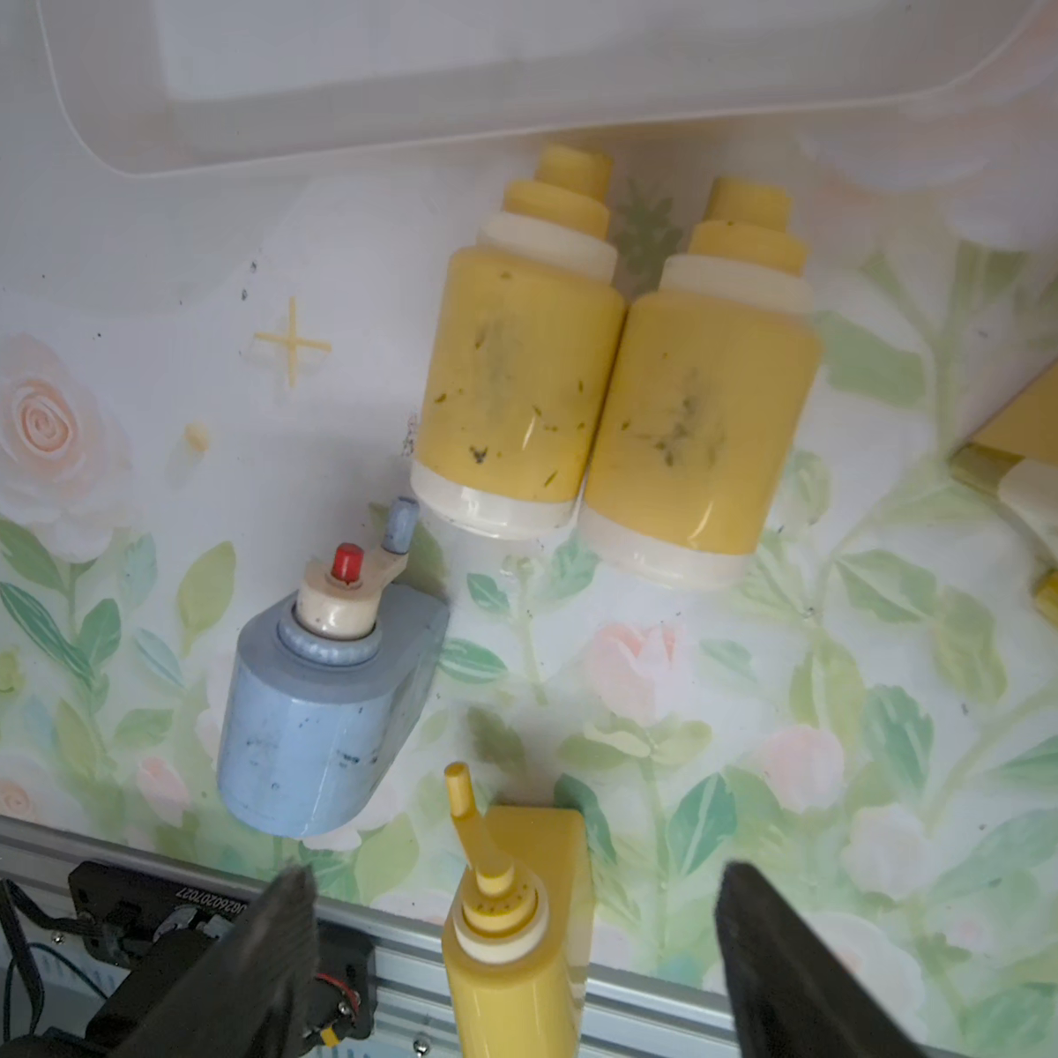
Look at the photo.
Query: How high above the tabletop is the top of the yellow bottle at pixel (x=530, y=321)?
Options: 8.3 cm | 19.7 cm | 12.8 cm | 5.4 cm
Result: 8.3 cm
